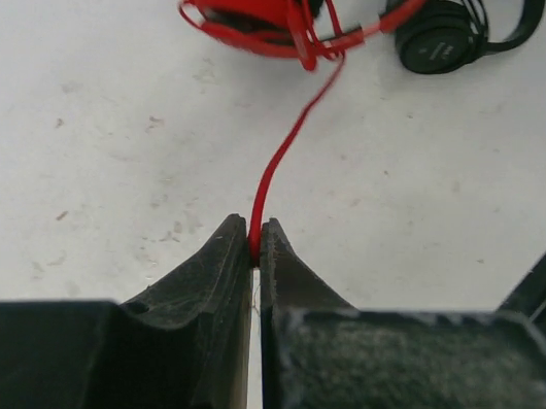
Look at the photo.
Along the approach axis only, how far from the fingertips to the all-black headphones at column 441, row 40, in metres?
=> 0.263
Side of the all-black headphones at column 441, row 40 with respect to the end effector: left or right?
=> right
